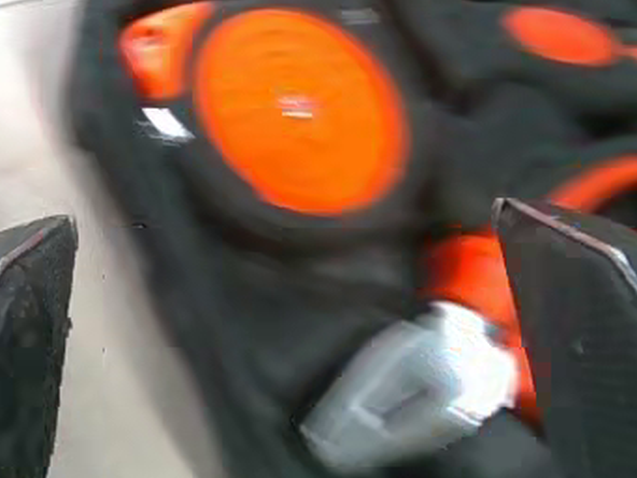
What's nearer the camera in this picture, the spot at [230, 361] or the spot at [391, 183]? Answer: the spot at [230, 361]
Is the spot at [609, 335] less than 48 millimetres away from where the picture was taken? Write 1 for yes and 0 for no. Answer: 0
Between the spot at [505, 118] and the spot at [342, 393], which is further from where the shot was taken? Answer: the spot at [505, 118]
